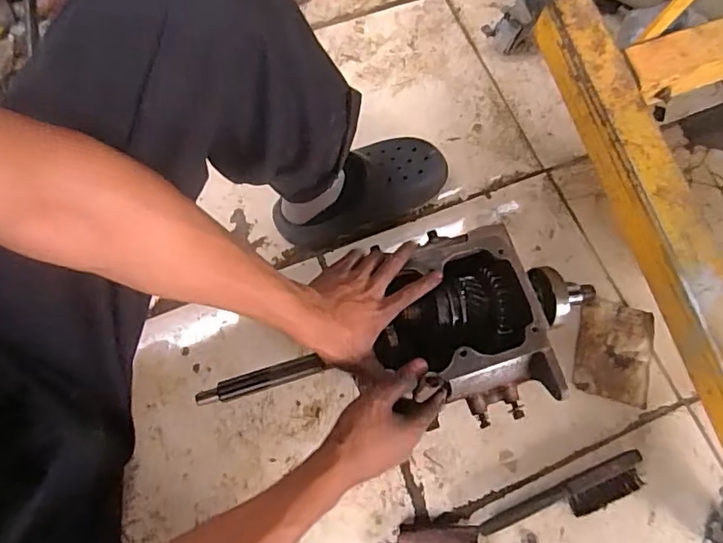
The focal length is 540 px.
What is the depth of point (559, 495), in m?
0.683
